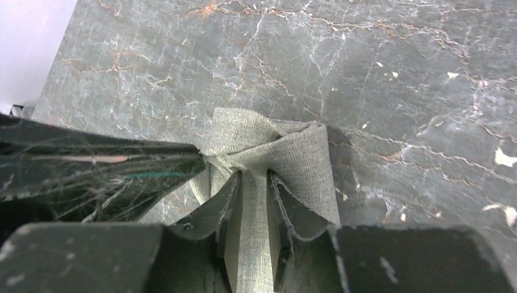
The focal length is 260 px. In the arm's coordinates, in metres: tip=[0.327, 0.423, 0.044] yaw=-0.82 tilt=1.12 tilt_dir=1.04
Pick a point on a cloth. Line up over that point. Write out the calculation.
Cloth: pixel (252, 143)
Spot straight below the gripper: (256, 177)
Error right in the picture ~ 0.004 m
Error up in the picture ~ 0.017 m
Picture right, in the arm's axes = (cos(yaw), sin(yaw)) = (cos(-0.82), sin(-0.82)) = (0.682, -0.731)
Picture up, in the arm's axes = (-sin(yaw), cos(yaw)) = (0.731, 0.682)
Move = error right * picture right + error up * picture up = 0.004 * (0.682, -0.731) + 0.017 * (0.731, 0.682) = (0.015, 0.009) m
Goal = tip + move = (0.327, 0.423) + (0.015, 0.009) = (0.342, 0.432) m
Distance to move = sqrt(0.015**2 + 0.009**2) = 0.017 m
Lined up to begin with (within 0.02 m)? 0.017 < 0.02, so yes
